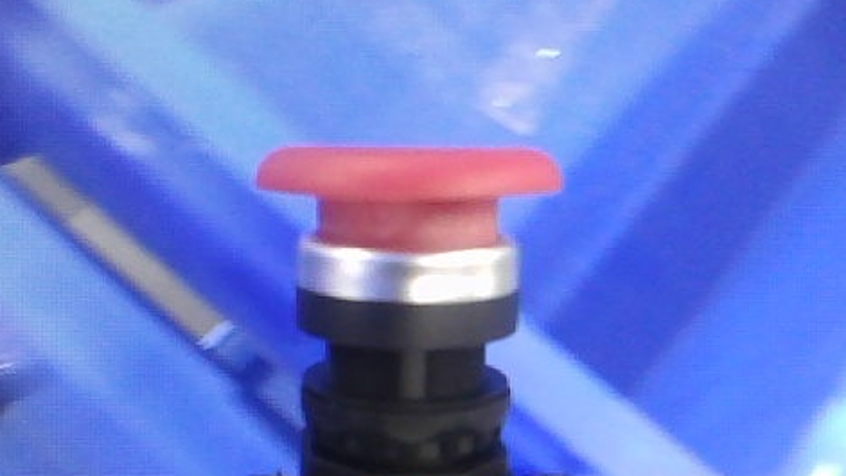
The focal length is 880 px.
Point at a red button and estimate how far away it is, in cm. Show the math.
Pixel: (390, 198)
Endpoints: (409, 148), (409, 250)
Apparent size = 250 - 148 = 102 px
Physical size: about 1.2 cm
Depth = focal length * physical size / apparent size = 880 * 1.2 / 102 = 10.4 cm
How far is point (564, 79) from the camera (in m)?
0.431
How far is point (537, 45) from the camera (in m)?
0.436
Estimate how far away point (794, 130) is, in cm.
43.9
